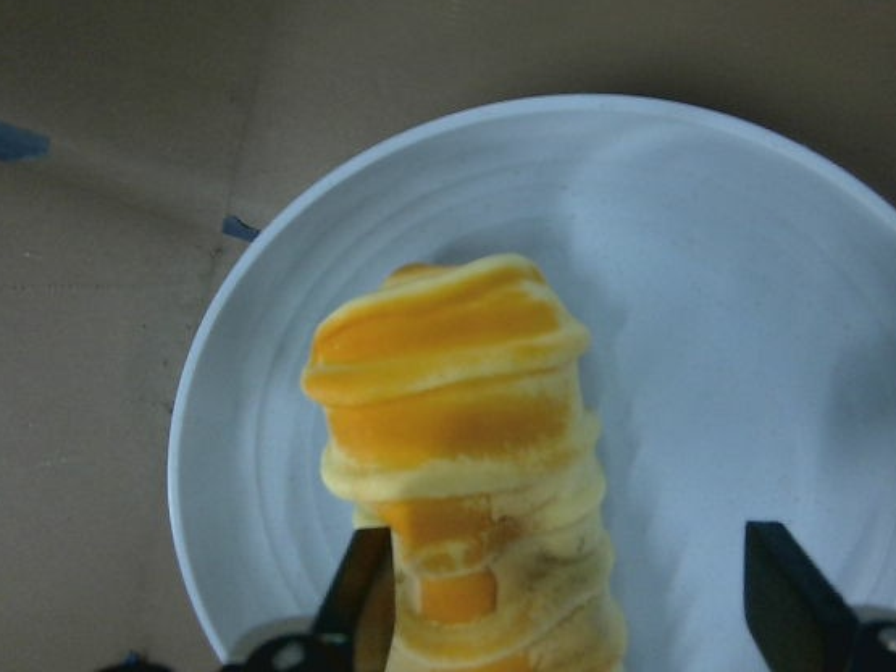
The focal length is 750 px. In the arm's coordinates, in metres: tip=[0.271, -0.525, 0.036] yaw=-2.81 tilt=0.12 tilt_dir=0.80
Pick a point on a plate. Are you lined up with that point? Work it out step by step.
Plate: pixel (791, 365)
Going straight down, the gripper lands at: (565, 550)
Gap right in the image ≈ 0.055 m
Gap up in the image ≈ 0.031 m
Image right, in the arm's axes = (cos(yaw), sin(yaw)) = (cos(-2.81), sin(-2.81)) = (-0.946, -0.326)
Image up, in the arm's axes = (-sin(yaw), cos(yaw)) = (0.326, -0.946)
Move = gap right × image right + gap up × image up = 0.055 × (-0.946, -0.326) + 0.031 × (0.326, -0.946) = (-0.042, -0.047) m
New position = tip + move = (0.271, -0.525) + (-0.042, -0.047) = (0.229, -0.572) m
Length of the move = √((-0.042)² + (-0.047)²) = 0.063 m
Lined up (within 0.02 m)? 0.063 ≥ 0.02, so no
